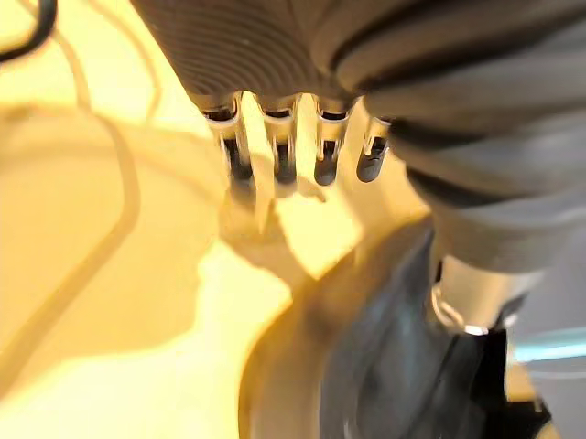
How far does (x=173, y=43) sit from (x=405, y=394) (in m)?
0.183

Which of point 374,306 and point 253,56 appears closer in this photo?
point 253,56

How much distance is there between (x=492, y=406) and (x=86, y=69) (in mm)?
294

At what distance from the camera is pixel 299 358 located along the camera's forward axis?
0.399 feet

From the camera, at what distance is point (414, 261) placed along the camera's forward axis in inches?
6.96

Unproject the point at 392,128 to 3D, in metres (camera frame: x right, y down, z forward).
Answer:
(0.022, -0.024, 0.067)

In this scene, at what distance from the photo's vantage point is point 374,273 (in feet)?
0.557

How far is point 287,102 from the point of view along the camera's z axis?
0.365 ft

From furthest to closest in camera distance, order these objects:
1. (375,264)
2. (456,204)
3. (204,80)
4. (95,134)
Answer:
1. (375,264)
2. (95,134)
3. (204,80)
4. (456,204)

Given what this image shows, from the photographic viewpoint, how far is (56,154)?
113mm

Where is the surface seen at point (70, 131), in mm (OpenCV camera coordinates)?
(-99, -41, 116)

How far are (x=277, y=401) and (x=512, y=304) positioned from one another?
90 mm

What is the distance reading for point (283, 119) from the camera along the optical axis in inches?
4.86

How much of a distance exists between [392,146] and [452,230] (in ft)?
0.082

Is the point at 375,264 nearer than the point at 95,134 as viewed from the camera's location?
No

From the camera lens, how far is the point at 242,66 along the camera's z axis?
0.260 ft

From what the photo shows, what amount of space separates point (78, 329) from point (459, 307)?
12.5cm

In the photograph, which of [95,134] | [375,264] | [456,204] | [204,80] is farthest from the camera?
[375,264]

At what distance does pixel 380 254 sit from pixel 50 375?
0.170 metres

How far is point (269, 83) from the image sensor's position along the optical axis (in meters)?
0.084

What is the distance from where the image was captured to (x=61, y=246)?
0.345 ft

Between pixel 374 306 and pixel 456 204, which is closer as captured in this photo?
pixel 456 204

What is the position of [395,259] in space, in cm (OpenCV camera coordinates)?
(6.0, 2.0, 17.9)
